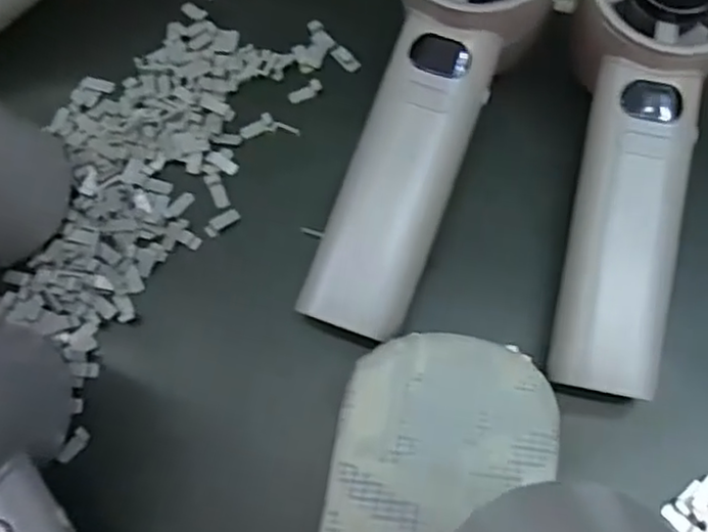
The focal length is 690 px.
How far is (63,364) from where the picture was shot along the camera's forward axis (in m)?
0.237

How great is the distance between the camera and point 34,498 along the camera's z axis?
196 millimetres

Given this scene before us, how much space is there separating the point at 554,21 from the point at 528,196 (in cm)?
6.7

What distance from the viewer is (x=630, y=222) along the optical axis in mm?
207

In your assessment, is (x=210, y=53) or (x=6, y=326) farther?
(x=210, y=53)

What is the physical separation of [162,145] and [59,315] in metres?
0.067

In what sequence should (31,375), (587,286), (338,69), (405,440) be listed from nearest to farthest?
(405,440)
(587,286)
(31,375)
(338,69)

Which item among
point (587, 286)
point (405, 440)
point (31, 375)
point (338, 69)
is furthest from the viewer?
point (338, 69)

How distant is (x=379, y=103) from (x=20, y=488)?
0.148 m

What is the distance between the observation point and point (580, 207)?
0.213m

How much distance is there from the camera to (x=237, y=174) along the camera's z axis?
257mm

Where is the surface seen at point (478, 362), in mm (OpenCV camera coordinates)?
(36, 28, 198)

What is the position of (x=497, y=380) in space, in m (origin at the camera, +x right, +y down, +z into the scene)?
(0.041, 0.033, 0.194)

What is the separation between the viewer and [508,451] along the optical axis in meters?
0.185

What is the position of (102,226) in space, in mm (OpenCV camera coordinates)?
(-85, -14, 251)

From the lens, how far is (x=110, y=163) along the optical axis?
25.6cm

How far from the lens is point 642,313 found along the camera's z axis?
20.3cm

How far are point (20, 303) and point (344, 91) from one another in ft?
0.435

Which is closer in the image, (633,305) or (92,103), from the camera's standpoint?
(633,305)

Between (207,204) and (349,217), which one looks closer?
(349,217)

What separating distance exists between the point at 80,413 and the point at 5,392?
2.9 cm

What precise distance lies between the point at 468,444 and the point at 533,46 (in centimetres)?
15.5

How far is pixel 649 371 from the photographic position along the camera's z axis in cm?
20.2
